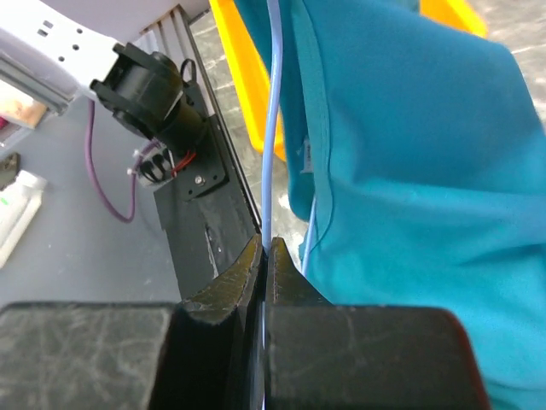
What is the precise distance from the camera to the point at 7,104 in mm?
628

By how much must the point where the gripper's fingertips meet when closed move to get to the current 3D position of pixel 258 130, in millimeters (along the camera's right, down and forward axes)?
(-18, -98, 220)

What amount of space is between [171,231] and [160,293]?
79 mm

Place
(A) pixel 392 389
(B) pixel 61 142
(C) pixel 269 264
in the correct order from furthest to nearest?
(B) pixel 61 142
(C) pixel 269 264
(A) pixel 392 389

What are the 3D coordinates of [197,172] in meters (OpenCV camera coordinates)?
(-0.111, -0.042, 0.451)

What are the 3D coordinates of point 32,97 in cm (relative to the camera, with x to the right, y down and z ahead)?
(-45.8, -19.5, 61.5)

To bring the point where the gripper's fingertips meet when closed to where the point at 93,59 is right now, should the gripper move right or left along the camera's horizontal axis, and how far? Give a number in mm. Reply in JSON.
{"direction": "left", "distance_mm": 186}

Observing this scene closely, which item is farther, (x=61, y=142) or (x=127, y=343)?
(x=61, y=142)

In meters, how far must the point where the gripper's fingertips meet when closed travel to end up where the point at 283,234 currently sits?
0.233

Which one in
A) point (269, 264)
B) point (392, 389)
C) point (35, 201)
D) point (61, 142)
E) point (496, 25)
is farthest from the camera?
point (61, 142)

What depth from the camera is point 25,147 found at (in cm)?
66.2

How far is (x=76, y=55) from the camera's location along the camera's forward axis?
33.7 centimetres

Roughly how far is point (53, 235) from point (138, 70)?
0.343 meters

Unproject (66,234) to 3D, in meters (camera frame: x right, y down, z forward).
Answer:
(-0.336, 0.049, 0.525)

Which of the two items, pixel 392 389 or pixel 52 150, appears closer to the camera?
pixel 392 389

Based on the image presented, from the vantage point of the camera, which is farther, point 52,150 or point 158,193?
point 52,150

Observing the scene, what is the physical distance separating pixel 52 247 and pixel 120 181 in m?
0.155

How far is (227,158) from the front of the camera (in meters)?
0.447

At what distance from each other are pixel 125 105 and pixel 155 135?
0.078 m

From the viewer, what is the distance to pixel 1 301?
53.1 cm

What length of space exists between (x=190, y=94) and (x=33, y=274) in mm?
376

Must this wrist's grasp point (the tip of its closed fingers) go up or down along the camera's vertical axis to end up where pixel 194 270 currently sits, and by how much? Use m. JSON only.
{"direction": "down", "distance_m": 0.063}

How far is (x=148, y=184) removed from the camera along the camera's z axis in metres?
0.487

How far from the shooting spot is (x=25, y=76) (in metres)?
0.583

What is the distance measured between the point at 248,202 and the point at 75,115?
445 mm

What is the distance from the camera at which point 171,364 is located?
33 millimetres

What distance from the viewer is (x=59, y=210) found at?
1.819 feet
